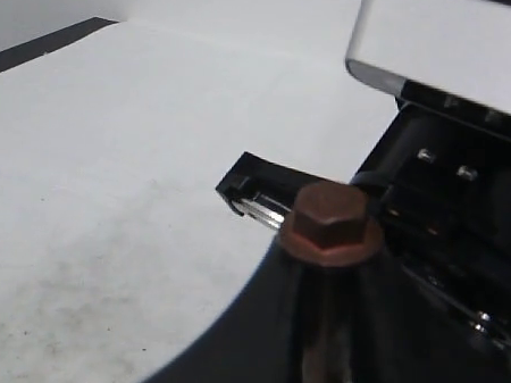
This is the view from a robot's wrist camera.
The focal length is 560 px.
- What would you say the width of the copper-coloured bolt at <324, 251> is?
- ~2.0 centimetres
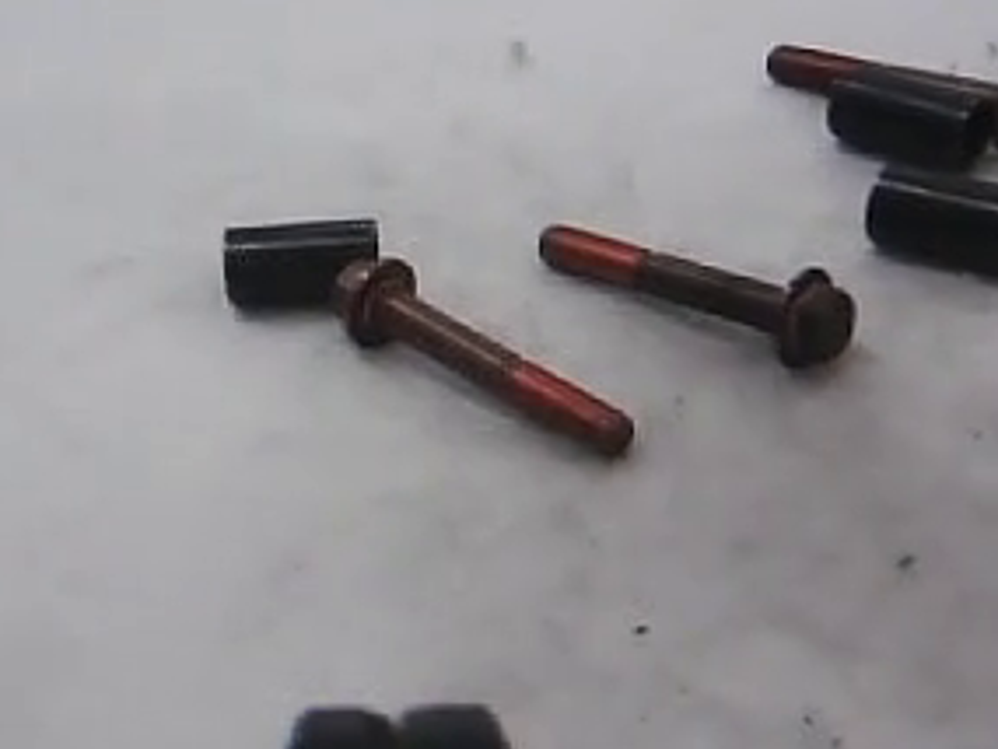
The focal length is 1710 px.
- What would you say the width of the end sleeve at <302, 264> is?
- ~2.0 centimetres
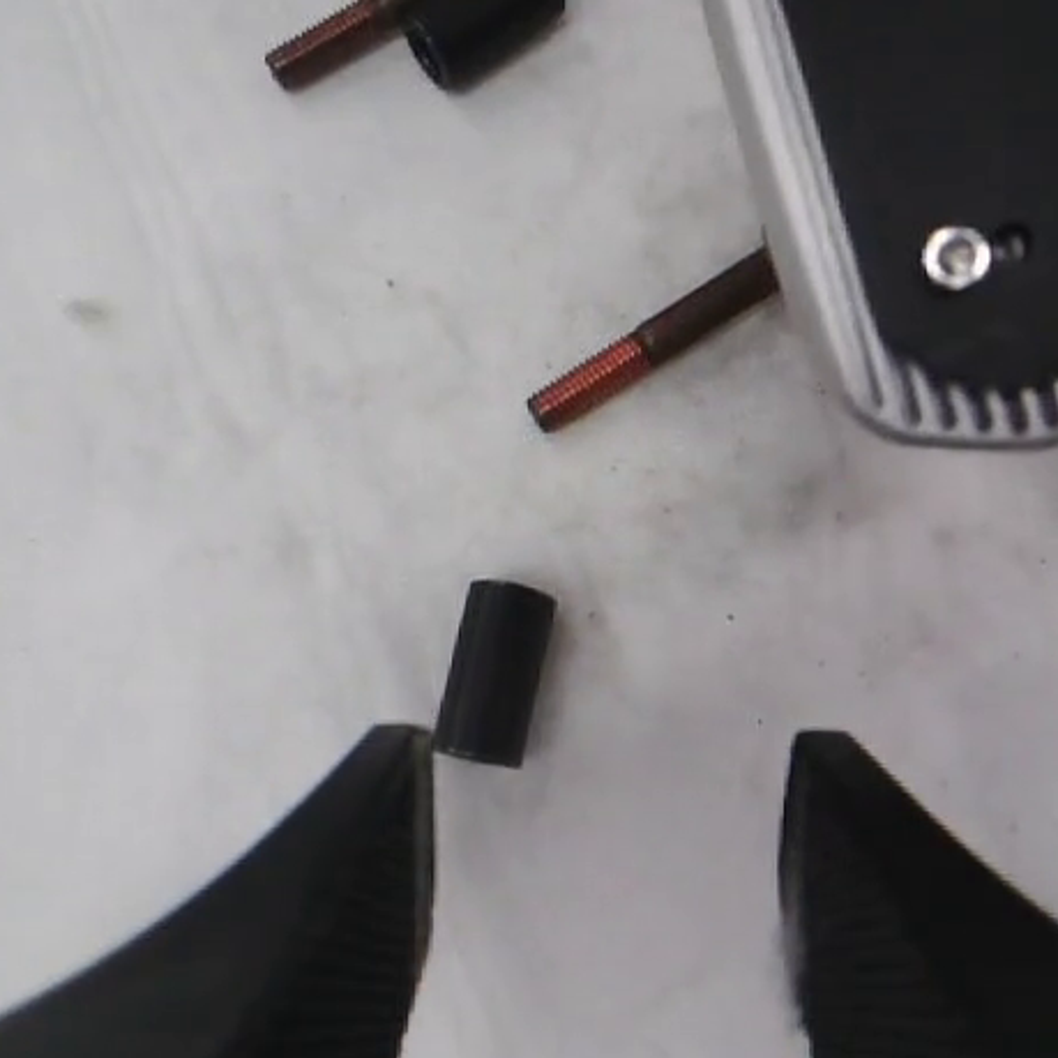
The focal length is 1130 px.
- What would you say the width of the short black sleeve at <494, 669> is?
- ~1.7 centimetres
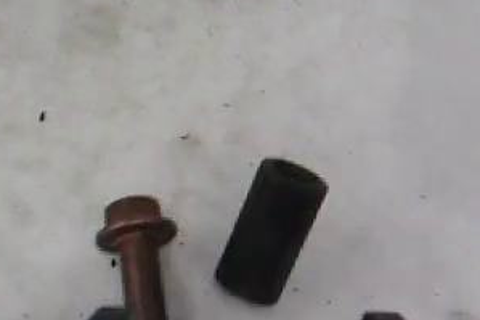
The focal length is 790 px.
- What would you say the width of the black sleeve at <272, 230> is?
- ~1.8 centimetres
